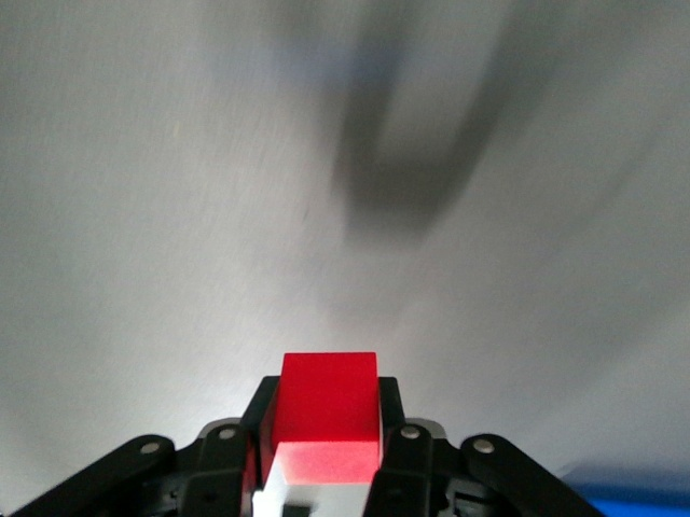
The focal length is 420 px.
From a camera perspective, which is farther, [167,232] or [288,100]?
[167,232]

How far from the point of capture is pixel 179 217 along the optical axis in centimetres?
19.6

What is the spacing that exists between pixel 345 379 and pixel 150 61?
5.25 inches

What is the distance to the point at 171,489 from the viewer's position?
0.105m

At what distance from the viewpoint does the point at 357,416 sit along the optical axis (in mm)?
135

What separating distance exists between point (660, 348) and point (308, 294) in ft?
0.742

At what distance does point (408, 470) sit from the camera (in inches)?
3.73

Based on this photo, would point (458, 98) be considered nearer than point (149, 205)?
Yes

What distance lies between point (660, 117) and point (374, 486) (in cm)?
17.1

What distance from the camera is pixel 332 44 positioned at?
0.144 metres

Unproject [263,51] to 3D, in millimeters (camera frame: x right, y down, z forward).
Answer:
(-30, -74, 146)

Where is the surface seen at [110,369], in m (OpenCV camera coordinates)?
(-0.165, 0.077, 0.288)

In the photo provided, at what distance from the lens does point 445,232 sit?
20.0cm

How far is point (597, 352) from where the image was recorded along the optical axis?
0.267m

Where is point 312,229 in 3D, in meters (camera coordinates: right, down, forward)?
(-0.017, -0.014, 0.200)

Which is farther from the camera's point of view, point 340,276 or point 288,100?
point 340,276

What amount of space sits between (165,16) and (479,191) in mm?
138

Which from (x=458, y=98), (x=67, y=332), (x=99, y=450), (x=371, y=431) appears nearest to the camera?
(x=371, y=431)

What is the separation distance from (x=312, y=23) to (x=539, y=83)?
8.5 cm

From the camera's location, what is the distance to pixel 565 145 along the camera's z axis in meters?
0.169

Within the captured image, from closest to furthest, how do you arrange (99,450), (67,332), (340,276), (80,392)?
(340,276) < (67,332) < (80,392) < (99,450)

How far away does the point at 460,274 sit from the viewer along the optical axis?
220mm

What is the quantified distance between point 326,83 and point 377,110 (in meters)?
0.022
